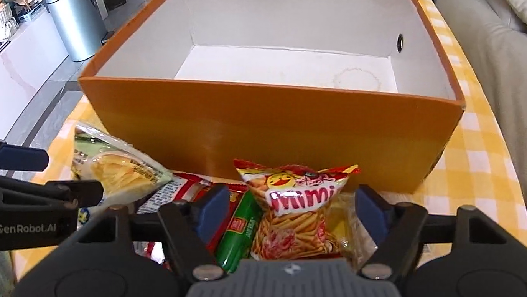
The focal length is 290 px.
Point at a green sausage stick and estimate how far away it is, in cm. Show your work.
Pixel: (236, 231)
Edge pixels: (228, 226), (252, 238)
Span in the image = √((252 − 228)² + (238 − 226)²) = 27 px
True span ≈ 2.0 cm
Distance = focal length × true span ÷ span in the image = 290 × 2.0 ÷ 27 = 21.5 cm
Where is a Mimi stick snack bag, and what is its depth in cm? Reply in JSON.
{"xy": [297, 208], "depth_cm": 17.6}
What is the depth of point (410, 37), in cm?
28.9
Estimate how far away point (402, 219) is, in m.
0.082
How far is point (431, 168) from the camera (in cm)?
21.2
